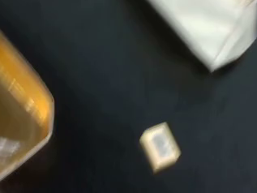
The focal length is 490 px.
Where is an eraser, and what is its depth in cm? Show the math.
Position in the image: (161, 145)
Edges: (151, 127), (169, 166)
Apparent size = sqrt((169 - 151)^2 + (166 - 127)^2) = 43 px
True size ≈ 3.9 cm
Distance = focal length * true size / apparent size = 490 * 3.9 / 43 = 44.4 cm
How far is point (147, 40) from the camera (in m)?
0.508
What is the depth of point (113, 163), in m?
0.440
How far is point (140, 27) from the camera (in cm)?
51.4
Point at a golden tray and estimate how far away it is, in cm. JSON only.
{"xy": [12, 118], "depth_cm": 43.1}
